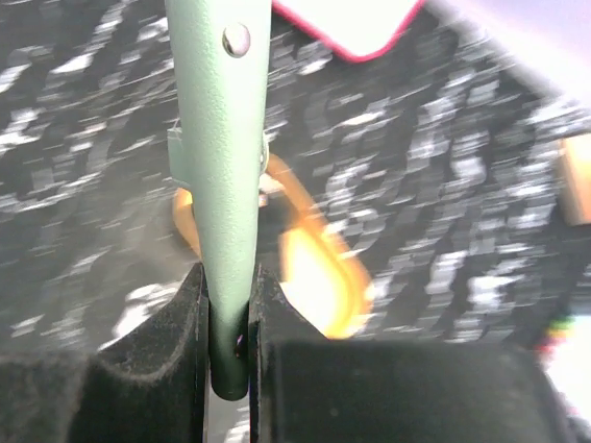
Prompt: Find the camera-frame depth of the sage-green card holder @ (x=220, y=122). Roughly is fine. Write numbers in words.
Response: nine centimetres

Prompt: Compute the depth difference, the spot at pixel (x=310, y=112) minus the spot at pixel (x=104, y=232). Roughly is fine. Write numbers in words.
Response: nine centimetres

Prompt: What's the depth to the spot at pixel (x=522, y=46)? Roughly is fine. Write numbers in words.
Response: sixty centimetres

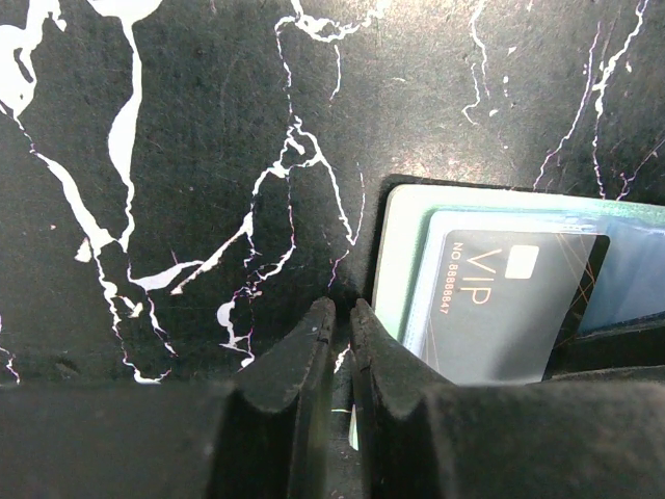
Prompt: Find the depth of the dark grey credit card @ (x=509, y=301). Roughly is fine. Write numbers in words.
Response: fourteen centimetres

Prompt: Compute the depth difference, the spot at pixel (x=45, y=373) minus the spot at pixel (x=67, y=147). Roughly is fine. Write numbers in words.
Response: three centimetres

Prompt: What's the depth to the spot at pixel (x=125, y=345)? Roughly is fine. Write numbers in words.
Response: fifteen centimetres

